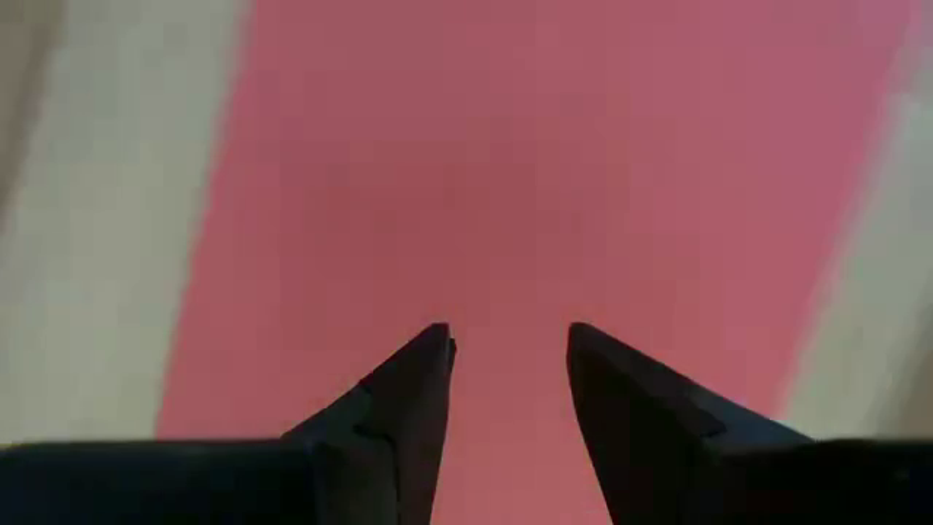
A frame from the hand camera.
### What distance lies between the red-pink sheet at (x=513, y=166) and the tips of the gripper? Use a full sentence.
The red-pink sheet at (x=513, y=166) sits 7.5 centimeters from the gripper's fingertips.

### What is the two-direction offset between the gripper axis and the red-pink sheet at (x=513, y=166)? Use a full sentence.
Move the gripper 0.5 centimeters to the right and 3.2 centimeters up.

